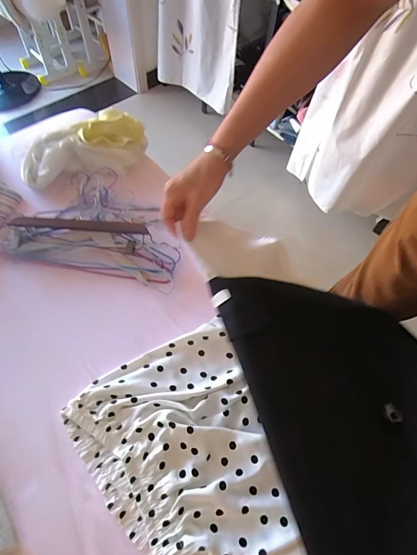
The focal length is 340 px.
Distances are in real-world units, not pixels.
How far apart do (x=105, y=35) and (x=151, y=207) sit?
1.51 metres

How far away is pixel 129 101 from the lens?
5.816ft

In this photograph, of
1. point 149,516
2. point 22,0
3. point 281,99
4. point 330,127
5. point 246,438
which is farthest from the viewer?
point 22,0

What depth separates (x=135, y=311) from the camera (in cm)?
71.2

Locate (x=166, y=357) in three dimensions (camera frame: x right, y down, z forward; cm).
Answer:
(-8.0, 14.6, 62.3)

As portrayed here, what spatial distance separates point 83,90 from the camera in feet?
5.89

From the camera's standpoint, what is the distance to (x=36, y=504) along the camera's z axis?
20.54 inches

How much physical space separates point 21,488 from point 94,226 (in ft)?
1.60

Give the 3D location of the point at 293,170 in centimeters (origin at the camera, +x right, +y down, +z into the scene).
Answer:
(34.3, -44.4, 139.4)

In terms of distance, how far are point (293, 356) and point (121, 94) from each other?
1820mm

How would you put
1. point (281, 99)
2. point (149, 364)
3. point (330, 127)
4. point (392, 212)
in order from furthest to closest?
point (392, 212) → point (330, 127) → point (149, 364) → point (281, 99)

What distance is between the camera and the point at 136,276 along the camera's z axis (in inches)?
27.90

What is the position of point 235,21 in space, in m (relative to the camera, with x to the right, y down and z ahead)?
(0.099, -0.962, 1.224)

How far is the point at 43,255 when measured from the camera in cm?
71.4

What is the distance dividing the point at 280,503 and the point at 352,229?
1082 mm

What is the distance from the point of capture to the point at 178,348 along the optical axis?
0.63 metres

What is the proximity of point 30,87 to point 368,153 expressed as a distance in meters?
1.86

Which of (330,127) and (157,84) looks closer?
(330,127)

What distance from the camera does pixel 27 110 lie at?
1.70 m

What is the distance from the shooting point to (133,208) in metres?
0.80

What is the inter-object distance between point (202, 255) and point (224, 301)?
0.230 feet

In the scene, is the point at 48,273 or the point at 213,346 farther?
the point at 48,273

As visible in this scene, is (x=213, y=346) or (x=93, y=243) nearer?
(x=213, y=346)
